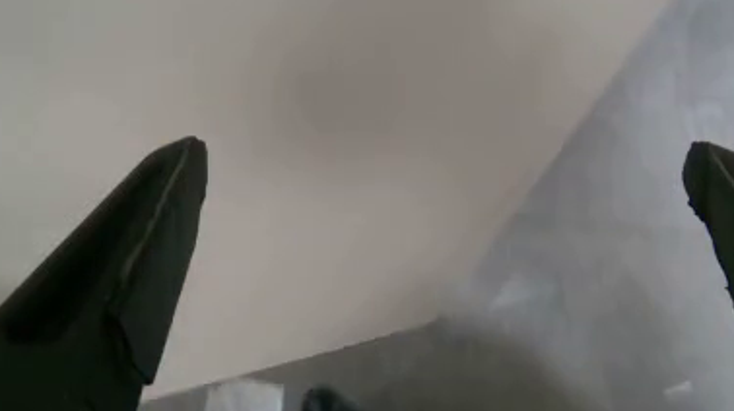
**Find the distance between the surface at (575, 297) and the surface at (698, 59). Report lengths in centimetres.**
Going straight from the surface at (575, 297) to the surface at (698, 59) covers 25.7 cm.

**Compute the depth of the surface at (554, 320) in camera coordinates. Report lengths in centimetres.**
Measured from the camera, the surface at (554, 320) is 61.6 cm away.

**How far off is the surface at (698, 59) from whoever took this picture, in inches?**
Relative to the camera, the surface at (698, 59) sits at a depth of 23.0 in.

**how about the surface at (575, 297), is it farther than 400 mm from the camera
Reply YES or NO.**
YES

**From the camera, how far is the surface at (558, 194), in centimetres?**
The estimated depth of the surface at (558, 194) from the camera is 62.6 cm.

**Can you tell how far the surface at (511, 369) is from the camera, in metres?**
The surface at (511, 369) lies at roughly 0.631 m from the camera.

